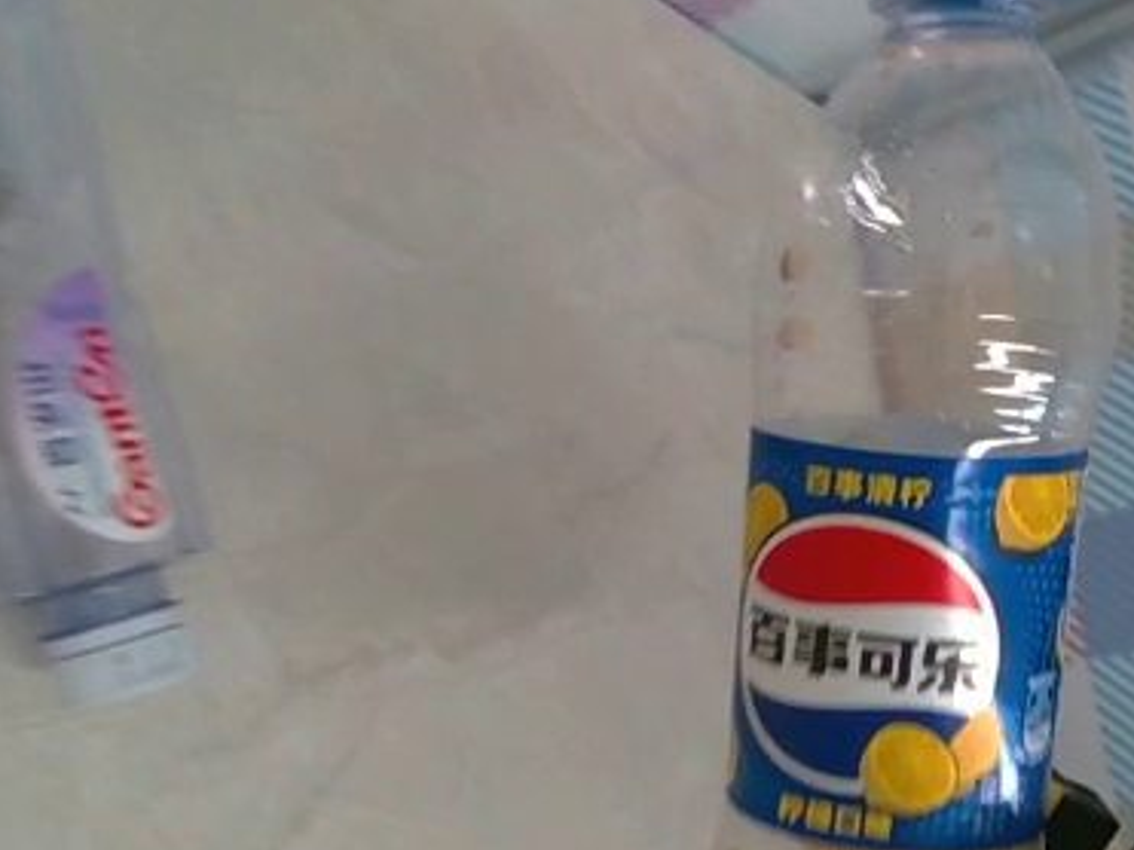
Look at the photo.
the purple label at [84, 441] span across: 2.5 cm
the blue-capped bottle at [939, 288] observed depth: 20.8 cm
length (the purple label at [84, 441]): 5.5 cm
direct distance the blue-capped bottle at [939, 288]–the purple label at [84, 441]: 18.4 cm
